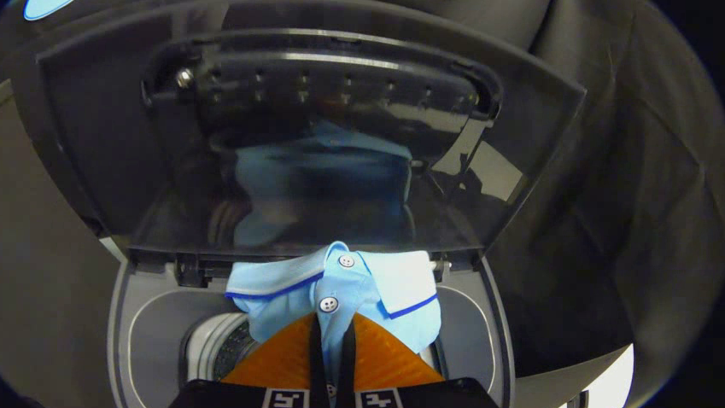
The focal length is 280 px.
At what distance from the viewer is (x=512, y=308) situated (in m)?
0.730

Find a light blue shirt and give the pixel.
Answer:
(374, 288)

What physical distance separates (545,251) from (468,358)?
0.546 metres

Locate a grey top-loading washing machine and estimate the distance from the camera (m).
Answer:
[146, 330], 0.172 m

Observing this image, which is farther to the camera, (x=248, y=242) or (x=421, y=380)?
(x=248, y=242)

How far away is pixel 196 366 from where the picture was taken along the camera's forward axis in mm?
211

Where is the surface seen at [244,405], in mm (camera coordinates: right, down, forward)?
(-31, 65, 53)

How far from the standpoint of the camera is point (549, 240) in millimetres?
624

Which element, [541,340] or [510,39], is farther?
[541,340]

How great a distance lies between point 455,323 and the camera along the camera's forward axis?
0.898 feet

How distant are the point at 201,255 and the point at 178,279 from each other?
3.8 cm

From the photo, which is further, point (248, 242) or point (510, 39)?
point (510, 39)

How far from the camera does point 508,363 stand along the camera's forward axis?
21.4cm

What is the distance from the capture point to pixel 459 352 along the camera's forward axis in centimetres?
25.9

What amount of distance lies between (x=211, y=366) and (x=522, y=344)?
2.867ft

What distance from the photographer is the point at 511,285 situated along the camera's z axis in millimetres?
739

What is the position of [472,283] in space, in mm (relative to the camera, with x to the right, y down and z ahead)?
(121, 98, 276)

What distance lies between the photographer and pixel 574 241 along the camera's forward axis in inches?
21.86

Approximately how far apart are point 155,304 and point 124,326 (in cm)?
4.5
